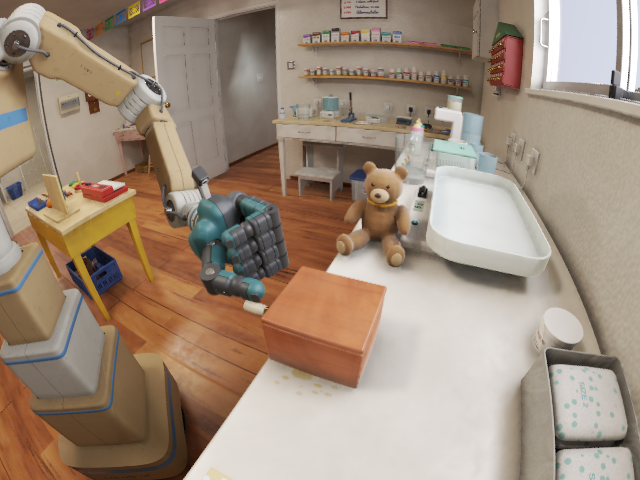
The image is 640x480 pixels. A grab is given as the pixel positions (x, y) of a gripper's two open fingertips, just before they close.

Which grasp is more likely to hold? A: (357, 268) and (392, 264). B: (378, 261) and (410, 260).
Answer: B

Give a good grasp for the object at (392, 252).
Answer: [[381, 262], [409, 260]]

